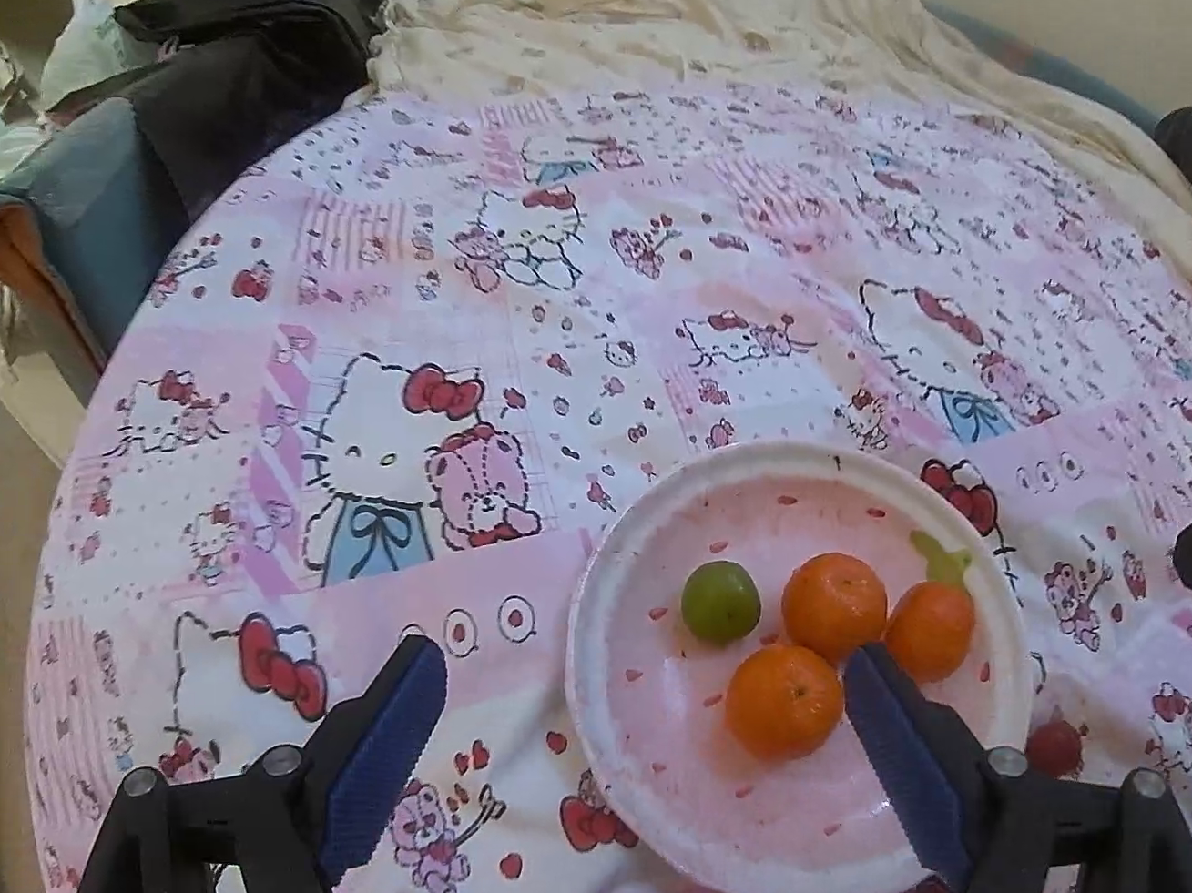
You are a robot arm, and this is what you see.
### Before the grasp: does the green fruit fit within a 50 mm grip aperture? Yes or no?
yes

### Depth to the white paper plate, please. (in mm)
About 229 mm.

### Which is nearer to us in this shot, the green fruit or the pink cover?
That's the green fruit.

